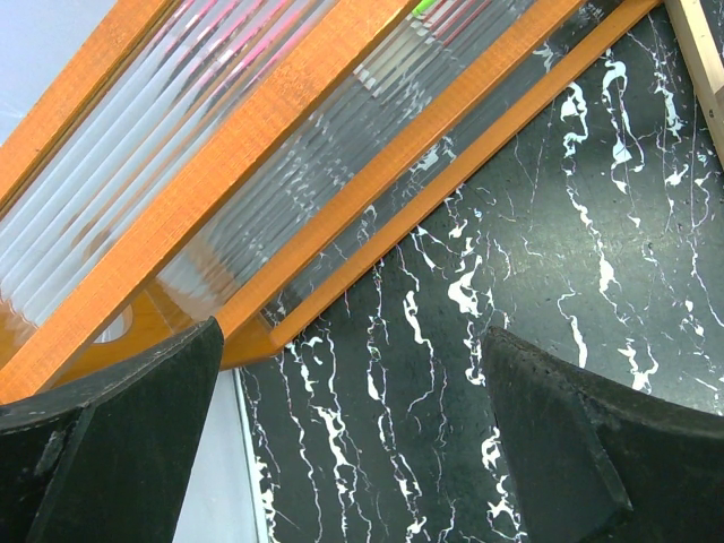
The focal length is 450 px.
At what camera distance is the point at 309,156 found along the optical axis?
0.320m

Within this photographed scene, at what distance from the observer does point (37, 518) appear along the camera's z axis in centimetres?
6.8

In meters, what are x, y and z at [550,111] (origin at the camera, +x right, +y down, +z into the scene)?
(0.185, -0.153, 0.414)

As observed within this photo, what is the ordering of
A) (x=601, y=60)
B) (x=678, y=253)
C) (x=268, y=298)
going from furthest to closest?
(x=601, y=60)
(x=678, y=253)
(x=268, y=298)

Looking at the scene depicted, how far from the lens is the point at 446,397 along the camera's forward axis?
1.404 feet

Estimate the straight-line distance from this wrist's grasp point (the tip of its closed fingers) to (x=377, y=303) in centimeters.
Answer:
30.5

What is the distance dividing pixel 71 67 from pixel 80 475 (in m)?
0.198

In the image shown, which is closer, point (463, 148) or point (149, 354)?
point (149, 354)

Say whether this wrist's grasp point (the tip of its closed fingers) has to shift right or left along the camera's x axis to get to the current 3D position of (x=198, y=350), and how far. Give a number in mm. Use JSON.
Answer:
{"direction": "left", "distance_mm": 43}

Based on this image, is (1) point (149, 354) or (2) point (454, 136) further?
(2) point (454, 136)

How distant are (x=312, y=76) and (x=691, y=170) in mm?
373

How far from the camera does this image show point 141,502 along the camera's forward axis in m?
0.096

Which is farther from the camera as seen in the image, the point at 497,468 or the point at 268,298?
the point at 497,468

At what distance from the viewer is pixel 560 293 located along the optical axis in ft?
1.321

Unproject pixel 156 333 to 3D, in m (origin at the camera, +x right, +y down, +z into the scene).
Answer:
(-0.143, 0.043, 0.321)

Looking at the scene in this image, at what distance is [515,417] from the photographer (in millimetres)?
115

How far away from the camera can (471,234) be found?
0.429m

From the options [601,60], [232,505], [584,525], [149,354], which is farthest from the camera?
[232,505]

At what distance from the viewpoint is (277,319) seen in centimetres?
47.0

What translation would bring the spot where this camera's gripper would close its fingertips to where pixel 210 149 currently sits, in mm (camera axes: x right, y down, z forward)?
(-55, -68, 27)

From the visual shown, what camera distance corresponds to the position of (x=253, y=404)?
489 millimetres

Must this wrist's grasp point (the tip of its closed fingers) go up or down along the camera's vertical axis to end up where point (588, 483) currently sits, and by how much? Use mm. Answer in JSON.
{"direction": "down", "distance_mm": 19}

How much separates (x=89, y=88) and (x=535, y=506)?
0.765ft

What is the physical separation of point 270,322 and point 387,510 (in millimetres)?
222

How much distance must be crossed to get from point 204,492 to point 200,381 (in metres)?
0.398

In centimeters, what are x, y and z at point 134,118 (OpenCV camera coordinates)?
(-10.0, -7.1, 20.1)

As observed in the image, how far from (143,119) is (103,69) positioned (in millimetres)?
28
